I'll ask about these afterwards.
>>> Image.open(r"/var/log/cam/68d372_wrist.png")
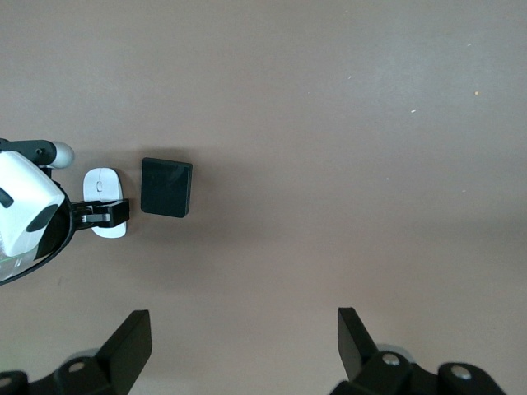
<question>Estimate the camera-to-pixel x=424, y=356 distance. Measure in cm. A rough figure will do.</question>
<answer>52 cm</answer>
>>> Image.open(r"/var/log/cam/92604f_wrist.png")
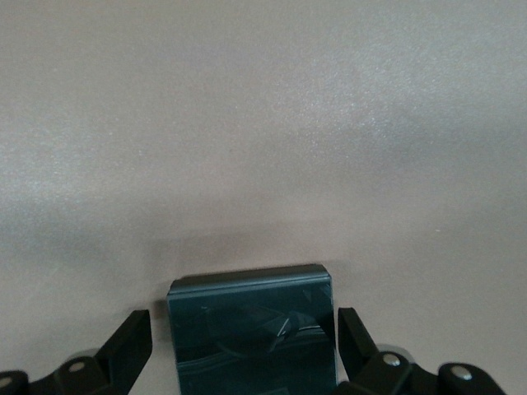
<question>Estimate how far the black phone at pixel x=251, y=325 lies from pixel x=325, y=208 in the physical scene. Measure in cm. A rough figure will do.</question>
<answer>6 cm</answer>
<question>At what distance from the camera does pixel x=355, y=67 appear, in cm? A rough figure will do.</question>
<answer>14 cm</answer>
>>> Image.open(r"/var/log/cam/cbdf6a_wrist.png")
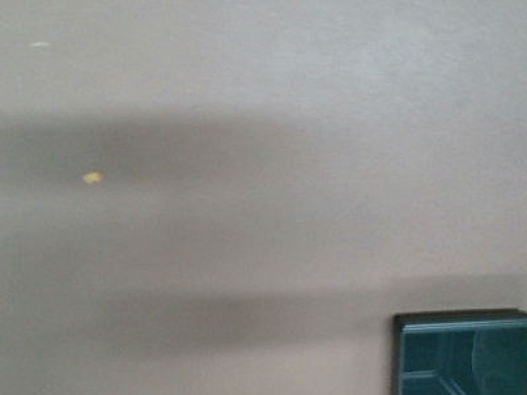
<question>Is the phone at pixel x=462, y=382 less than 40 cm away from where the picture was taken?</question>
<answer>Yes</answer>
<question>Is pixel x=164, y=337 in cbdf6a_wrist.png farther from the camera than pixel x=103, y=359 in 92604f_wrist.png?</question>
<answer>Yes</answer>
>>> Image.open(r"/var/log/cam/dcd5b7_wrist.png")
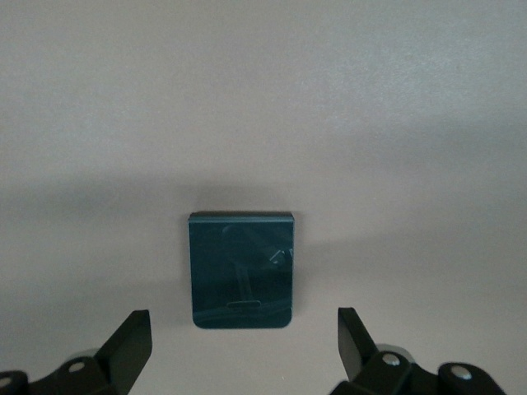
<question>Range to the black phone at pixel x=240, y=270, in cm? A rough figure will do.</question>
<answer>21 cm</answer>
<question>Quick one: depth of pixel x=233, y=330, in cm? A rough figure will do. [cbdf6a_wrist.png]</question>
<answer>26 cm</answer>
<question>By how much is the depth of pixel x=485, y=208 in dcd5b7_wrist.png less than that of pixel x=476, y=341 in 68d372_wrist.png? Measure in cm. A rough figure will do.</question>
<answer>27 cm</answer>
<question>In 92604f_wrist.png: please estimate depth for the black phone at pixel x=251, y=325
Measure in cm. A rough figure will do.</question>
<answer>13 cm</answer>
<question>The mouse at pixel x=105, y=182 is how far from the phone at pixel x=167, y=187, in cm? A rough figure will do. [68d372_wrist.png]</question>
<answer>10 cm</answer>
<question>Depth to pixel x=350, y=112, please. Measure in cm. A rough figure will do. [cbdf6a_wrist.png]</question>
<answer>24 cm</answer>
